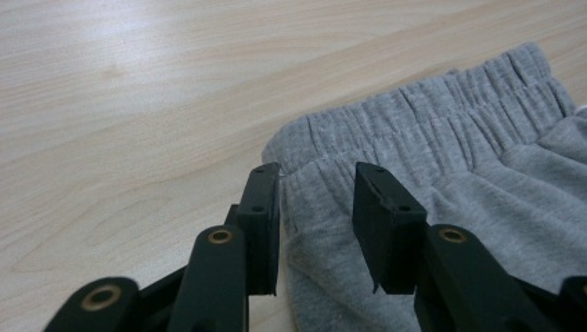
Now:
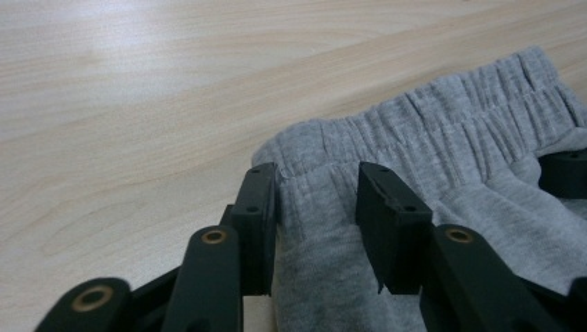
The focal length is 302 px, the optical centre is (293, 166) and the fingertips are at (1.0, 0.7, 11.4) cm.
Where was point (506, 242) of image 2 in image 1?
[490, 222]
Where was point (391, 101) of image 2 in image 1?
[386, 94]
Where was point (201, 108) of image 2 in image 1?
[215, 112]
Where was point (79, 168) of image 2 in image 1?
[112, 169]
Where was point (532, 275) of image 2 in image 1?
[516, 250]
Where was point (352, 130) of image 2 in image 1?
[349, 119]
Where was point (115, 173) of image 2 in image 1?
[143, 173]
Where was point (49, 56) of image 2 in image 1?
[78, 72]
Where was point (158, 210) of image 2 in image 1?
[183, 204]
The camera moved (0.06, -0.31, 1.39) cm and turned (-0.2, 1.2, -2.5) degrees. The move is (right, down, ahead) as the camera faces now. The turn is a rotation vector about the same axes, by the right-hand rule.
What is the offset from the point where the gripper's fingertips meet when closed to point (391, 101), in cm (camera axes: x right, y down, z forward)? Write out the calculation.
Match in image 1: (386, 94)
Lens distortion: small
Without the rotation = (386, 94) rotated by (0.2, -1.2, 2.5) degrees = (382, 97)
Parallax in x = 382 − 391 = -9 px, too small to triangulate
Estimated depth ≈ 13.8 cm
Right of the camera = (x − centre x) × depth / focal length = (391 − 293) × 13.8 / 302 = 4.5 cm
Down from the camera = (y − centre y) × depth / focal length = (101 − 166) × 13.8 / 302 = -3.0 cm
Offset = (right, down, depth) − fingertips = (4.5, -3.0, 13.8) − (1.0, 0.7, 11.4) = (3.5, -3.7, 2.4) cm
Is that point where the fingertips would close? no
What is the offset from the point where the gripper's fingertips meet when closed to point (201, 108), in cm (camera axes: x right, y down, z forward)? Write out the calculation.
Match in image 1: (215, 112)
Lens distortion: small, but there's too little parallax to triangulate reliably
Estimated depth ≈ 14.6 cm
Right of the camera = (x − centre x) × depth / focal length = (201 − 293) × 14.6 / 302 = -4.4 cm
Down from the camera = (y − centre y) × depth / focal length = (108 − 166) × 14.6 / 302 = -2.8 cm
Offset = (right, down, depth) − fingertips = (-4.4, -2.8, 14.6) − (1.0, 0.7, 11.4) = (-5.4, -3.5, 3.2) cm
Is that point where the fingertips would close? no
